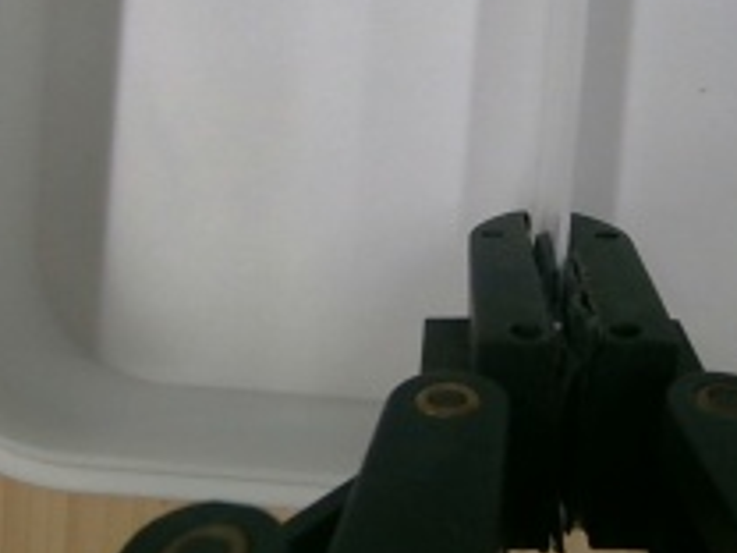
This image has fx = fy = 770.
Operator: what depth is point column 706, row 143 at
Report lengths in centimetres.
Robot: around 16.8 cm
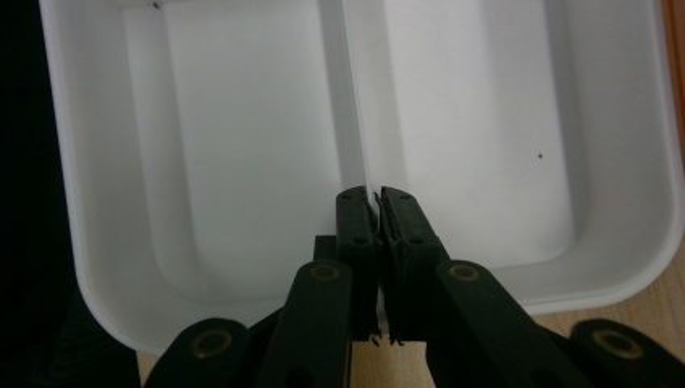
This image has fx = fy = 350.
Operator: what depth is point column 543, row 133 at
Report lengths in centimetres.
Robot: around 10.0 cm
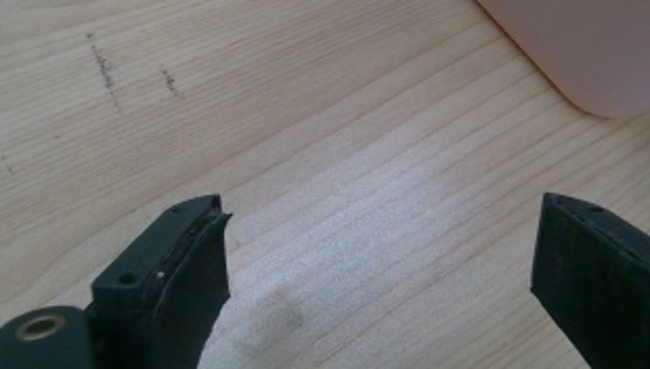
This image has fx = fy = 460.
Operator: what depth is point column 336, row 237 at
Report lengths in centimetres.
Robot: around 15.2 cm
